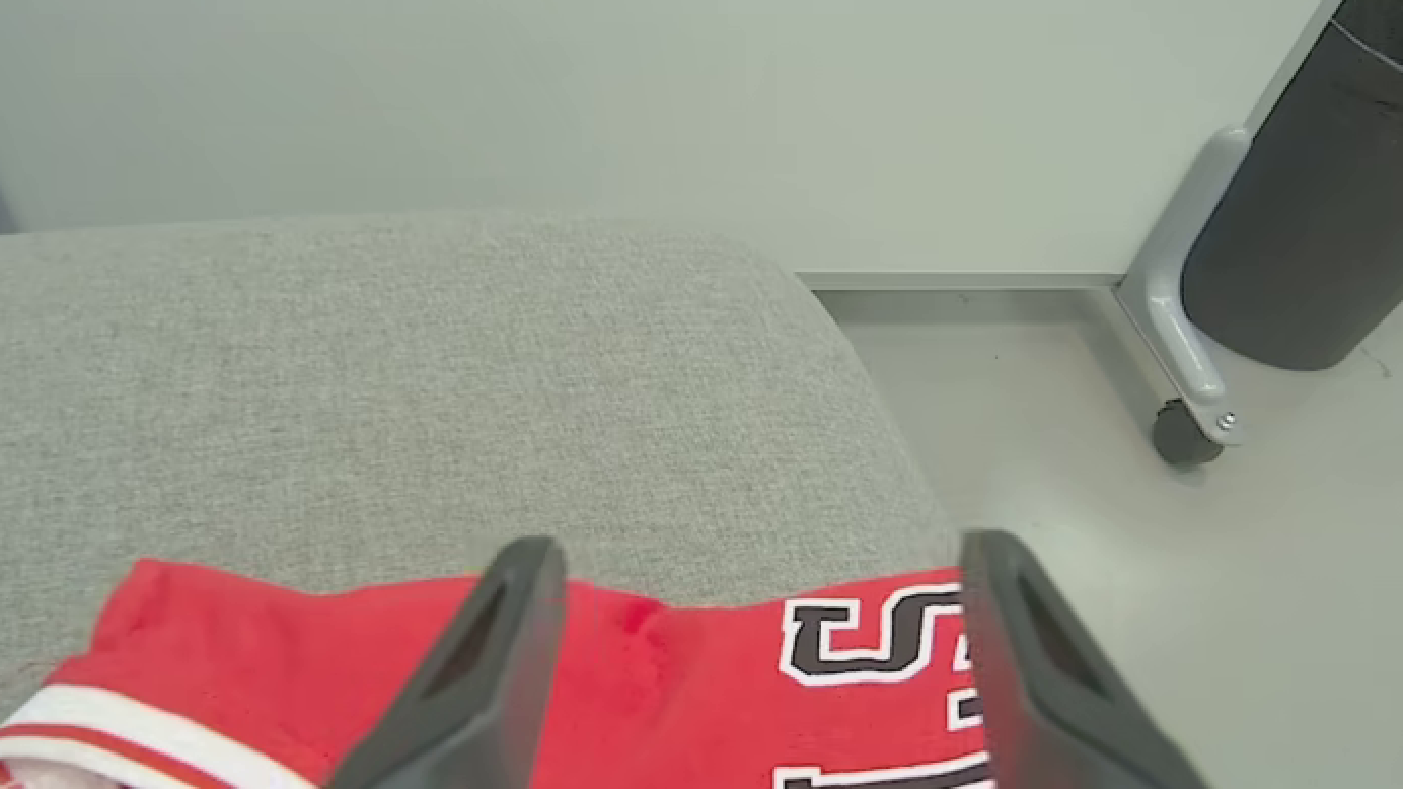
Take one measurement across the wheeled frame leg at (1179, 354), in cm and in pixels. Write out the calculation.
Real size: about 26.4 cm
Edges: (1176, 463), (1184, 177)
Apparent size = sqrt((1184 - 1176)^2 + (463 - 177)^2) = 286 px
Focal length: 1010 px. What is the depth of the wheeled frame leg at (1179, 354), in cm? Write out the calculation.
Distance from the camera = focal length * real size / apparent size = 1010 * 26.4 / 286 = 93.2 cm
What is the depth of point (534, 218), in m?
0.428
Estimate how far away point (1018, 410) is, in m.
0.976
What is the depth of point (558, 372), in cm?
35.6
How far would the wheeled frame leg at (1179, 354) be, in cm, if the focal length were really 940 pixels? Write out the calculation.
Distance from the camera = focal length * real size / apparent size = 940 * 26.4 / 286 = 86.8 cm
